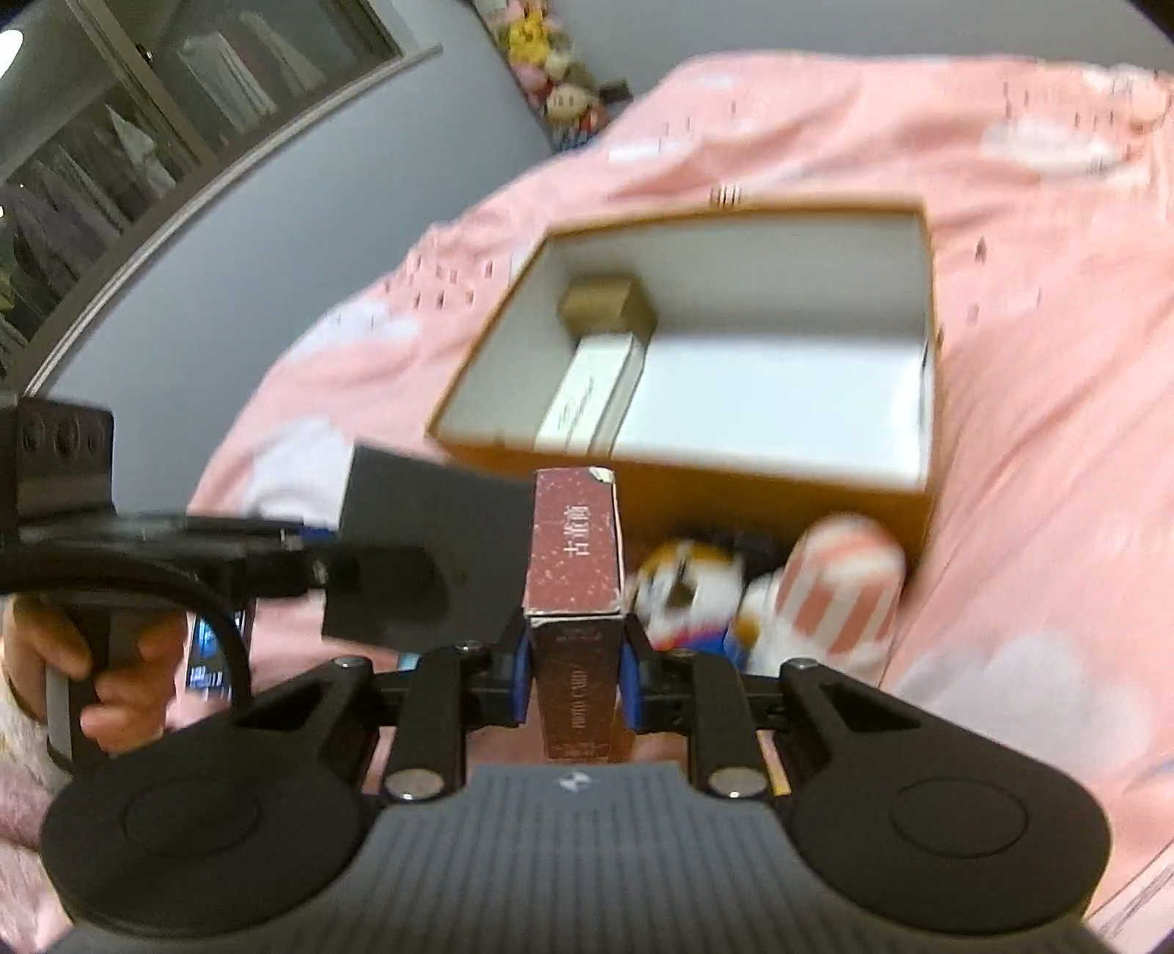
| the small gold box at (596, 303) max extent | 0.08 m |
